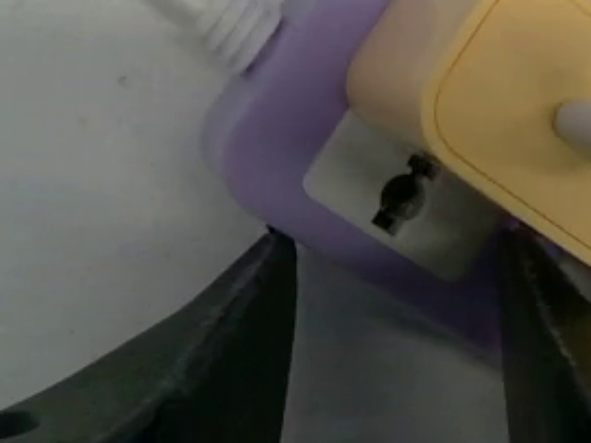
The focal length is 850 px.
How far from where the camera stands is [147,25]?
0.517 feet

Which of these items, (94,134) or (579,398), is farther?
(94,134)

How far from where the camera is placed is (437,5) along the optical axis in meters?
0.109

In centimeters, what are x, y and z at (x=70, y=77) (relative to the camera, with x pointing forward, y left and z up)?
(15.7, 3.9, 2.6)

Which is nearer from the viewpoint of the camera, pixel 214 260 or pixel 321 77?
pixel 321 77

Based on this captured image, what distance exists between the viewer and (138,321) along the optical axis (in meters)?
0.169

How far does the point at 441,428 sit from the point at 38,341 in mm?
82

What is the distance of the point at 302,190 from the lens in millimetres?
138

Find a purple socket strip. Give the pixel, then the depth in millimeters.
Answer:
(306, 70), 134 millimeters

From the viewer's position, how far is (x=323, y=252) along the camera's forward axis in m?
0.143

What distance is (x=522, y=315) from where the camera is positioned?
0.112 meters

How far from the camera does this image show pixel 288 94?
13.5cm

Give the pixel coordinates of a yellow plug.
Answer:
(544, 112)

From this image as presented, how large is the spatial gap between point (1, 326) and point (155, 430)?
0.095 m

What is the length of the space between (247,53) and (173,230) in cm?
3.9

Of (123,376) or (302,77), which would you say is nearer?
(123,376)

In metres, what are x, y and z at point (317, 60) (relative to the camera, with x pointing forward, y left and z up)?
(0.133, -0.003, 0.025)

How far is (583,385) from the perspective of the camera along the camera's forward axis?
0.082 meters

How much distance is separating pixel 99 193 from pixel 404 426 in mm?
78
